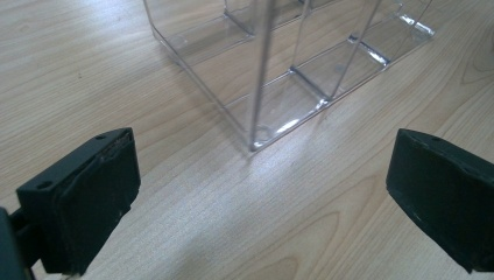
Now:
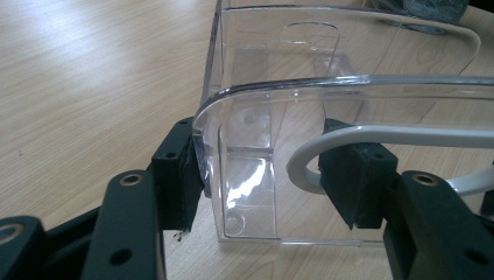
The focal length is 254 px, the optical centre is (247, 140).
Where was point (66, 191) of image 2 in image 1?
[124, 117]
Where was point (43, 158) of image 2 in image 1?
[101, 82]
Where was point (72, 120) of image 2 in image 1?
[129, 50]
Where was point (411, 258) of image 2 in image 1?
on the gripper
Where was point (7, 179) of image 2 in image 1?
[68, 98]
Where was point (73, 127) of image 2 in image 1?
[130, 57]
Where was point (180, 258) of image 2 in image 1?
[239, 195]
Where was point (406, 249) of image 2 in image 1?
on the gripper
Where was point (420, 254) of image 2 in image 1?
on the gripper
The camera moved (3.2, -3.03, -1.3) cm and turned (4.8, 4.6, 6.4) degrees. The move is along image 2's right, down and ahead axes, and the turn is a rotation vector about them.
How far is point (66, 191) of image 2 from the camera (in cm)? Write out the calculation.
Match in image 1: (124, 117)
Lens distortion: small
Corrected for the turn = (124, 117) rotated by (-4.8, -4.6, -6.4) degrees = (97, 153)
Parallax in y = 153 − 191 = -38 px
Pixels from centre = 153 − 140 = 13 px
Depth = (focal length × move down − pixels from centre × move ahead) / parallax = (254 × (-3.03) − 13 × (-1.3)) / (-38) = (-769.62 − (-16.9)) / (-38) = -752.72 / (-38) = 19.8 cm
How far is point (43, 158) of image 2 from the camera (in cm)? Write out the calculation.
Match in image 1: (101, 82)
Lens distortion: small
Corrected for the turn = (101, 82) rotated by (-4.8, -4.6, -6.4) degrees = (70, 120)
Parallax in y = 120 − 158 = -38 px
Pixels from centre = 120 − 140 = -20 px
Depth = (focal length × move down − pixels from centre × move ahead) / parallax = (254 × (-3.03) − (-20) × (-1.3)) / (-38) = (-769.62 − 26) / (-38) = -795.62 / (-38) = 20.9 cm
